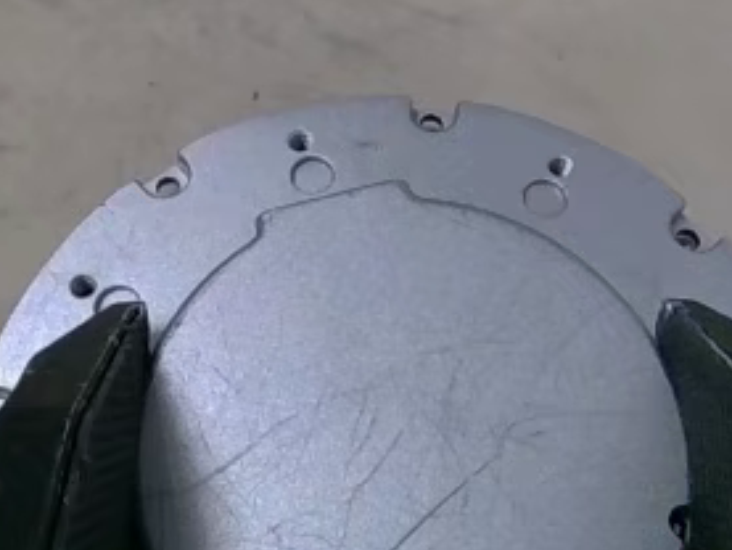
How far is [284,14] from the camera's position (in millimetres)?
161

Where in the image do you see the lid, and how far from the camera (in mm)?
[389, 469], 98 mm

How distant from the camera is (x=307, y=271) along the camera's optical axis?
0.351 feet

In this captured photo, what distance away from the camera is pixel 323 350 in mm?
103

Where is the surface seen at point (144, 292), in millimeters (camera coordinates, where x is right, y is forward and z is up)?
(-23, 106, -2)

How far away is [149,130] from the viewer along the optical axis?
0.15 metres

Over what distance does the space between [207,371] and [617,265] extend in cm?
4.3

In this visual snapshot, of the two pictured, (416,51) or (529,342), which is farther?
(416,51)

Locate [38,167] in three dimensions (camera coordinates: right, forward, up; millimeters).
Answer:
(-46, 143, 15)

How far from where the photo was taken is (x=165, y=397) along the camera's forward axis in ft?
0.33

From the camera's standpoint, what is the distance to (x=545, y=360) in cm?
10.4

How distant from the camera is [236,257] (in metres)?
0.11

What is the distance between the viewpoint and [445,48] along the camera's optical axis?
0.529 feet

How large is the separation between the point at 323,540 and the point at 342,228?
3.2 centimetres

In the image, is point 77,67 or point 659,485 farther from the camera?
point 77,67

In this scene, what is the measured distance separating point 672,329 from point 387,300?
2.8 cm

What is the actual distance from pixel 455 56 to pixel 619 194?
5.4cm

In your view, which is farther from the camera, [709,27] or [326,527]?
[709,27]
